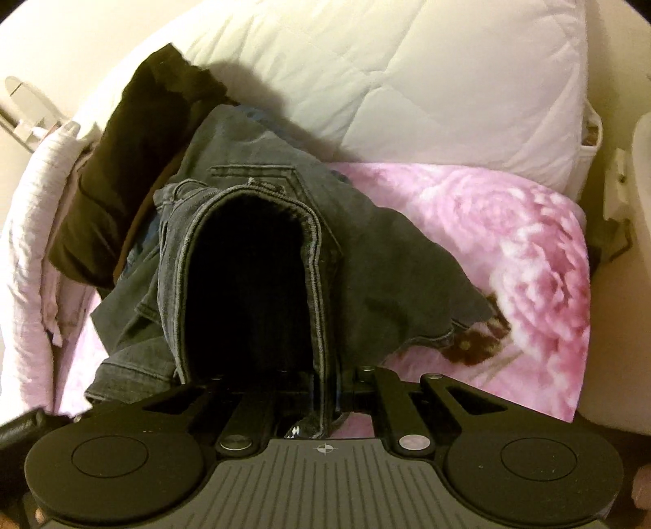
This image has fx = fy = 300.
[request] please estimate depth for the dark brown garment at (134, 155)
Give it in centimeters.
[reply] 28.1 centimeters.
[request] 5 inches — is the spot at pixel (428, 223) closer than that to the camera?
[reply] No.
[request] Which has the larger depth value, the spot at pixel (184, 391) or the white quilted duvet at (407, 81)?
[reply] The white quilted duvet at (407, 81).
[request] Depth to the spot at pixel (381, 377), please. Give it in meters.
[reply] 0.090 meters.
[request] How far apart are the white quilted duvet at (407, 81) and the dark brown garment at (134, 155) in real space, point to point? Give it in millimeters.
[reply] 319 millimeters.
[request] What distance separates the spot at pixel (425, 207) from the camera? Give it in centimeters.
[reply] 30.0 centimeters.
